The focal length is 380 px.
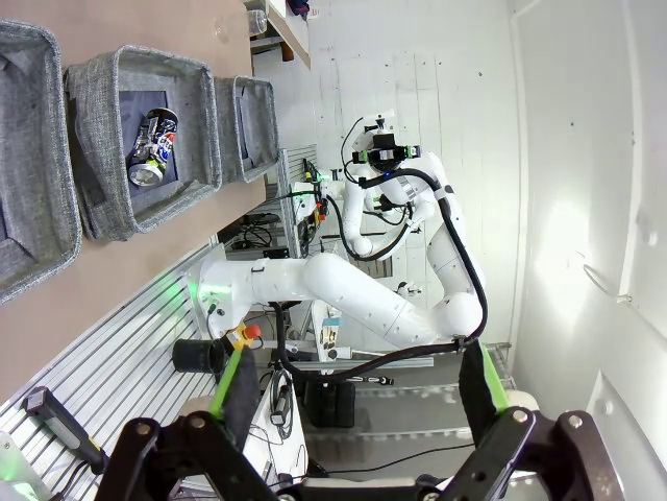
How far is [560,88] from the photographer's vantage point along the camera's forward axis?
2.319 m

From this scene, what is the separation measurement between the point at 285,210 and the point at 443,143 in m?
2.092

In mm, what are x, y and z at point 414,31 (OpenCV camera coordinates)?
(708, -2106, 3066)

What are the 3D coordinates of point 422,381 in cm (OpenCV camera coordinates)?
(87.7, 129.8, 375.0)

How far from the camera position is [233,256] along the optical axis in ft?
7.083

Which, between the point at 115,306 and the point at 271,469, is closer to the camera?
the point at 115,306

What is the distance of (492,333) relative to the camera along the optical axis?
155.35 inches

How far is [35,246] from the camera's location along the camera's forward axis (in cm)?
29.2

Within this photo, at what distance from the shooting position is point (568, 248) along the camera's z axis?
2515 mm

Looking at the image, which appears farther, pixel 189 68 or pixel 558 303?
pixel 558 303

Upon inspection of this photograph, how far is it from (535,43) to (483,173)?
1.358 m

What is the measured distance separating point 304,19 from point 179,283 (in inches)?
98.66

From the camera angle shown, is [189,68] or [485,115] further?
[485,115]

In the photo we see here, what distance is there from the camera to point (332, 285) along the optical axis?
2.840ft

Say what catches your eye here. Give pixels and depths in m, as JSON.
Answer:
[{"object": "dark can", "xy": [152, 161], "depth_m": 0.468}]

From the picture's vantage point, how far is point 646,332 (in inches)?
60.47

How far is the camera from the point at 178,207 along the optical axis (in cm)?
49.1

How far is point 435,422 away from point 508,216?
211.0 centimetres
